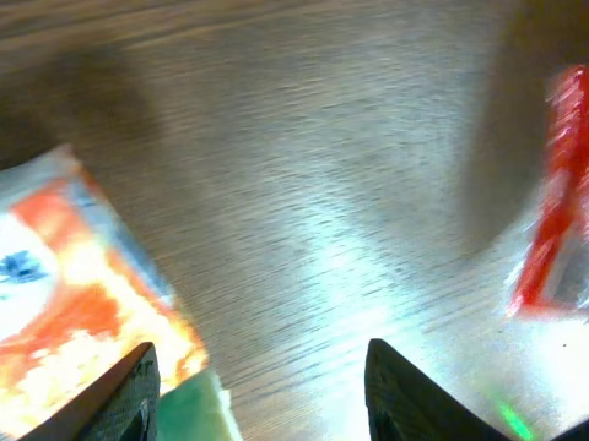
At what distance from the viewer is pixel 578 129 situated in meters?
0.156

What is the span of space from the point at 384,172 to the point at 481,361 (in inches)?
7.30

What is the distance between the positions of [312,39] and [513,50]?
78mm

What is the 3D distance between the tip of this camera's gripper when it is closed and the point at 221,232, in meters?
0.048

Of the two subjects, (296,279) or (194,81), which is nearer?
(194,81)

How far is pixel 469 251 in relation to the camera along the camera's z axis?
19.4 cm

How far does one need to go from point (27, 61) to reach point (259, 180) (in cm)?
6.7

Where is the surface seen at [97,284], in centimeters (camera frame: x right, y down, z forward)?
(-4.5, 1.5, 8.8)

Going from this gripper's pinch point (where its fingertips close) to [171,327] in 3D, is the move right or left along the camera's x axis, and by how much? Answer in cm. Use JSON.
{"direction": "left", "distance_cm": 2.6}

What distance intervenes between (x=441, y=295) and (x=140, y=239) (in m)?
0.151

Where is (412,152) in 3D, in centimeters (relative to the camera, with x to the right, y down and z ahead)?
(4.2, -2.4, 14.6)

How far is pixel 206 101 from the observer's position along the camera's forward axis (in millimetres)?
105

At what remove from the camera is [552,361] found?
322 mm

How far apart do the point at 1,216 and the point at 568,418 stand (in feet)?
1.765

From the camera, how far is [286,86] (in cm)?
11.2

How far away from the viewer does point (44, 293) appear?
0.082 metres

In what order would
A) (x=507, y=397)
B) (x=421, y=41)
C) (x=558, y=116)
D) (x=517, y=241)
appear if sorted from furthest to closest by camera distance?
(x=507, y=397), (x=517, y=241), (x=558, y=116), (x=421, y=41)

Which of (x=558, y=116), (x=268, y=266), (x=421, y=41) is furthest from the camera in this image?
(x=558, y=116)

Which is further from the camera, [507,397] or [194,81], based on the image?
[507,397]

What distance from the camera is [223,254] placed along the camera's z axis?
13.3 centimetres

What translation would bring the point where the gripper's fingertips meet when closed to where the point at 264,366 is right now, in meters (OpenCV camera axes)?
(-0.005, 0.030, 0.079)

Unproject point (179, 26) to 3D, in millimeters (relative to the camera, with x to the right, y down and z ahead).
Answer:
(-27, -46, 93)

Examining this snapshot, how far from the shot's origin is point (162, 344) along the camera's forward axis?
0.107 m

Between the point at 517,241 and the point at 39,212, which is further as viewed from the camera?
the point at 517,241

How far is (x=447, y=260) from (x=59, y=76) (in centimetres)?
16.9

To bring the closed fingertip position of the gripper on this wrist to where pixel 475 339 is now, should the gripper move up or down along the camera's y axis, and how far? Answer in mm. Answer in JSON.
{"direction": "down", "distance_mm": 38}

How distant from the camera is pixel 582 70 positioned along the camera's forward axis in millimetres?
161
